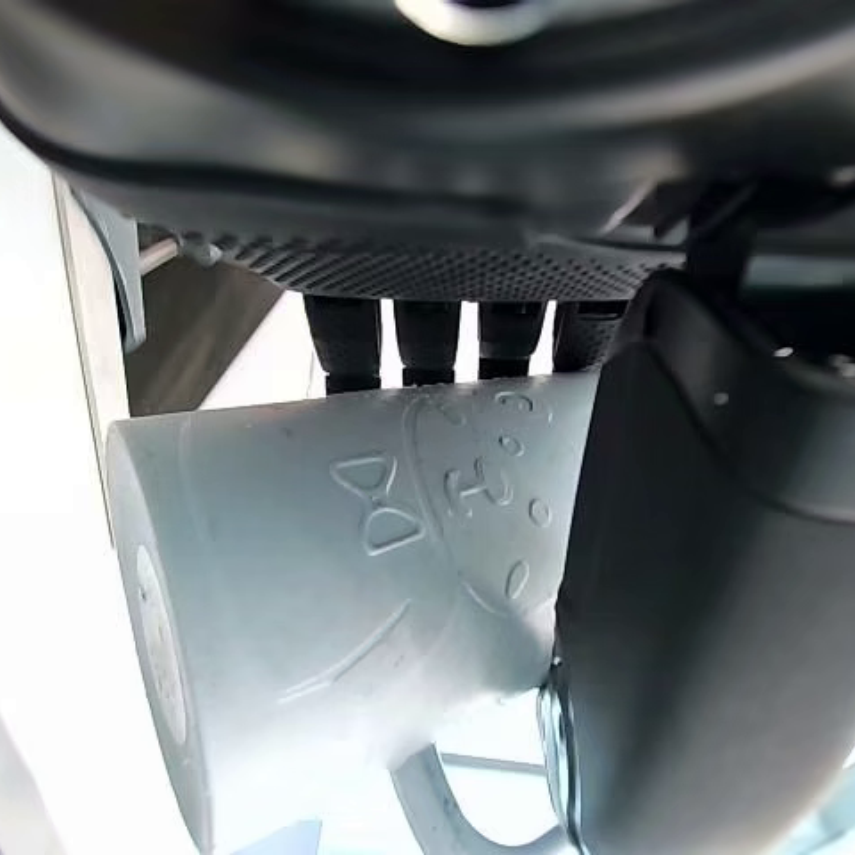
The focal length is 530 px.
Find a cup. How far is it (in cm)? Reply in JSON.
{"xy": [319, 640], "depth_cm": 7.9}
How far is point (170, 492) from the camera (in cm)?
8.0
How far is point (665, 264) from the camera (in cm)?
6.9
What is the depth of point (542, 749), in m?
0.087
